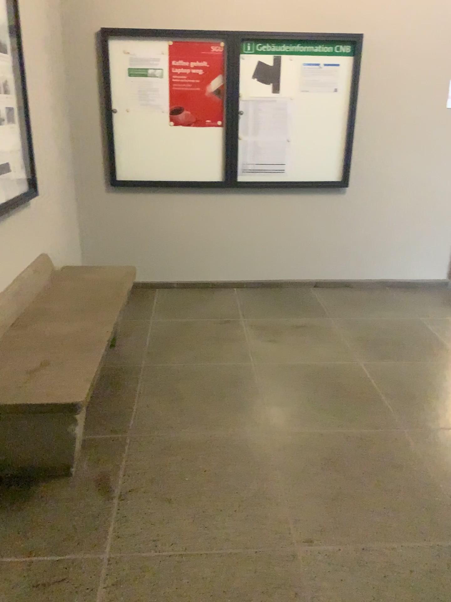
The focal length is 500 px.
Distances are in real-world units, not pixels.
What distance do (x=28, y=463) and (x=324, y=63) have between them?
11.2 ft

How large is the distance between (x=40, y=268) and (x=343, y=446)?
1.92 meters

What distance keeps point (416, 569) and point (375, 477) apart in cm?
45

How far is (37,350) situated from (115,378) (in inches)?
28.4

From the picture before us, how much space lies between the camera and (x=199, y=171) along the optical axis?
13.3 ft

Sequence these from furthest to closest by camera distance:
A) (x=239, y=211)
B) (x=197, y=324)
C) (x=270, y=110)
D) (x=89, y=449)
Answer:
(x=239, y=211) → (x=270, y=110) → (x=197, y=324) → (x=89, y=449)

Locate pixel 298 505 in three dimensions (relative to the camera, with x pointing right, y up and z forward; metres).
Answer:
(0.29, -0.84, 1.98)

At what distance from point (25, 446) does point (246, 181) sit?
2.73 metres

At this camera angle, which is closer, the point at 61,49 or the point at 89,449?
the point at 89,449

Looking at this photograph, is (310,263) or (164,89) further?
(310,263)

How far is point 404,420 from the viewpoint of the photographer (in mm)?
2537

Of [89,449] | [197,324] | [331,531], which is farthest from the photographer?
[197,324]

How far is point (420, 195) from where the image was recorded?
13.8ft

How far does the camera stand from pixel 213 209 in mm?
4152

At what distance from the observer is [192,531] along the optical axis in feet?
6.07

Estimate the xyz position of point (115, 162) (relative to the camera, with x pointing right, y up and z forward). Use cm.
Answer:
(-87, 105, 397)

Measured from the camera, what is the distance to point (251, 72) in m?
3.81

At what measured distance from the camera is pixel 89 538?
5.95 ft

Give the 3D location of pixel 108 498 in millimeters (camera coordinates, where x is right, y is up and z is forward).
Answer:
(-468, -819, 2002)

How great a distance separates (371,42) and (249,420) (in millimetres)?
3008

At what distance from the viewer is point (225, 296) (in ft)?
13.7

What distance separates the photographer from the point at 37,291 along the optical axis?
2842 millimetres

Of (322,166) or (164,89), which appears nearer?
(164,89)
